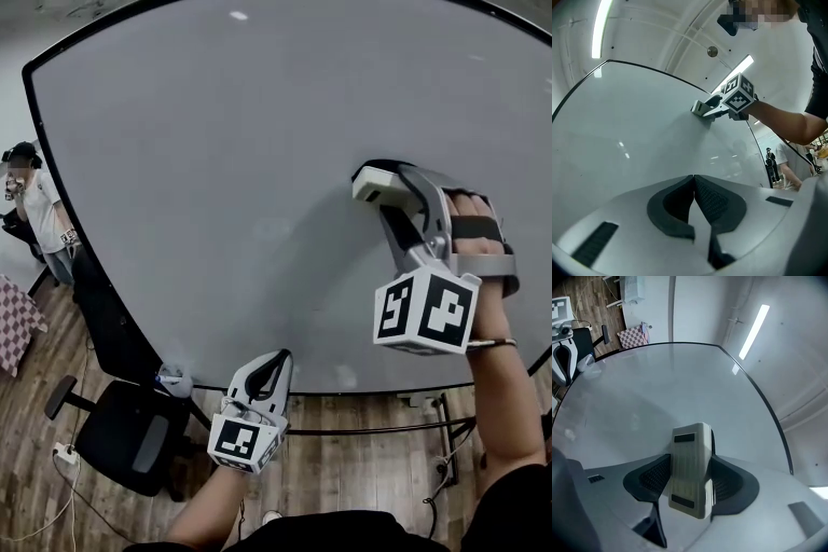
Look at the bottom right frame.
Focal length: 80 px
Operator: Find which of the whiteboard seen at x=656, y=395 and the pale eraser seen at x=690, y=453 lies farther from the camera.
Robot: The whiteboard sits farther back.
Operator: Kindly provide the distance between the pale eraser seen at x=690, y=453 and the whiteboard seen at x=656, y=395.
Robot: I get 0.137 meters.
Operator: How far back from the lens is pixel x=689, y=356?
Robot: Estimated at 0.270 meters.
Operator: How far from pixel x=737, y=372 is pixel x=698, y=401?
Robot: 0.213 meters
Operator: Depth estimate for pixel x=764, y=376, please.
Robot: I'd say 1.284 meters.
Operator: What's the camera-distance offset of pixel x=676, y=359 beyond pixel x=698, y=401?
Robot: Pixel x=676, y=359 is farther by 0.082 meters.
